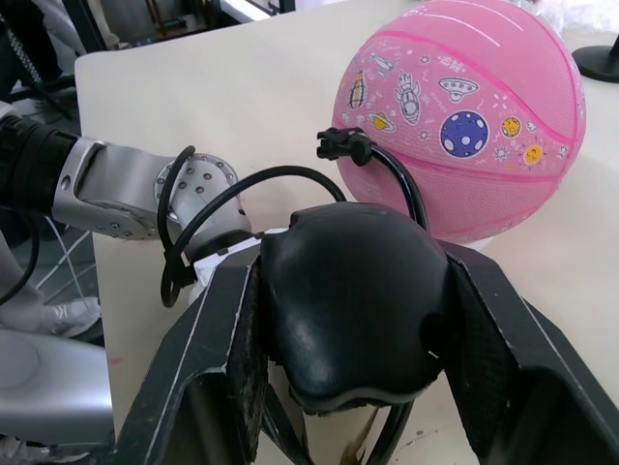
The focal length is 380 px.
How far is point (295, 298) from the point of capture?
0.231ft

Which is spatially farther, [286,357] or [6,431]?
[6,431]

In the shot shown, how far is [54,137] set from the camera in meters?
0.238

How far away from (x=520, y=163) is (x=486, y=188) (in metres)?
0.024

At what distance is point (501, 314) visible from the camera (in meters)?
0.063

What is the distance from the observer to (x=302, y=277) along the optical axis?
7.2 centimetres

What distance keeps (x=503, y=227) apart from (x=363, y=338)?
0.221 meters

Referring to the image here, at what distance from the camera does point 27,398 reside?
0.343 m

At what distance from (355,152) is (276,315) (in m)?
0.162

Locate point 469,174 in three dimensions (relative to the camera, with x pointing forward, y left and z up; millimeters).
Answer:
(221, -94, 32)

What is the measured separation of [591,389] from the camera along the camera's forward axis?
56 mm

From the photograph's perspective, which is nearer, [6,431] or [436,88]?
[436,88]

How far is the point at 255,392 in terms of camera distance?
0.228 feet

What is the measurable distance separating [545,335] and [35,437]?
0.472 meters

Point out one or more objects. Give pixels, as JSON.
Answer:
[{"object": "needle", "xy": [339, 146]}]

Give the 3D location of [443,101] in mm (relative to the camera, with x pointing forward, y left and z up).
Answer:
(215, -76, 74)

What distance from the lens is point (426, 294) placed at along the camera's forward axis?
7.1cm

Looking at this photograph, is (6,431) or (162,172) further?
(6,431)
